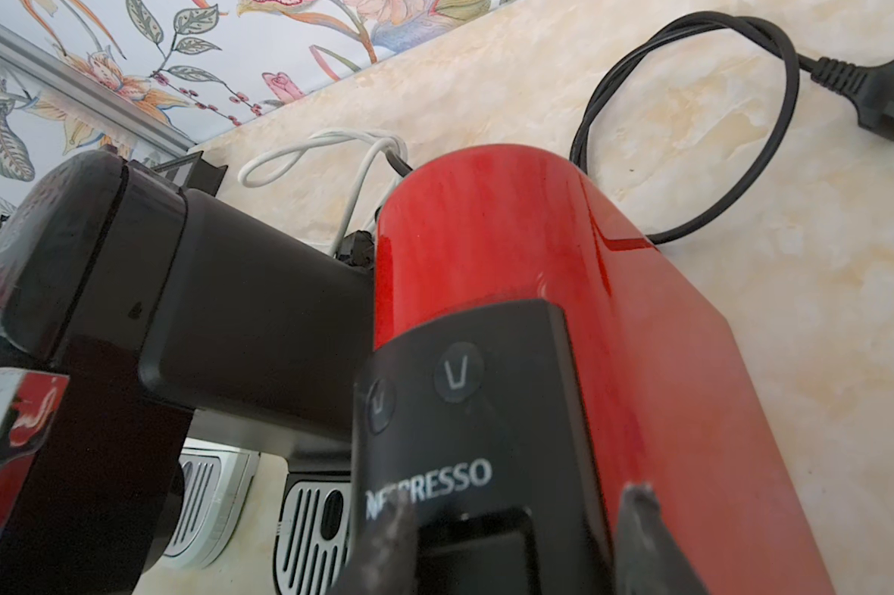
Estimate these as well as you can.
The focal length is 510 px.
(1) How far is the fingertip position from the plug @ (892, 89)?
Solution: 27.3 cm
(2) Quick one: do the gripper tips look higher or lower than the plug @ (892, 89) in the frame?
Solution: lower
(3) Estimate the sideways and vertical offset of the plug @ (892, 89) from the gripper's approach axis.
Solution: right 18.7 cm and up 3.6 cm
